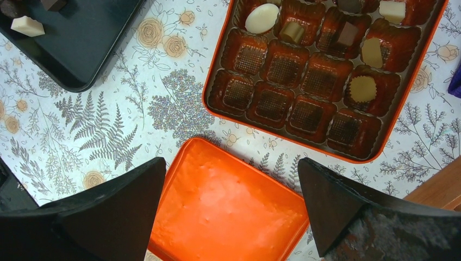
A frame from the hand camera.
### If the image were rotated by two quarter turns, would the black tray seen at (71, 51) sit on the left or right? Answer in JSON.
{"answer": "right"}

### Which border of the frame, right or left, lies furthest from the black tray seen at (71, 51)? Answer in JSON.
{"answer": "right"}

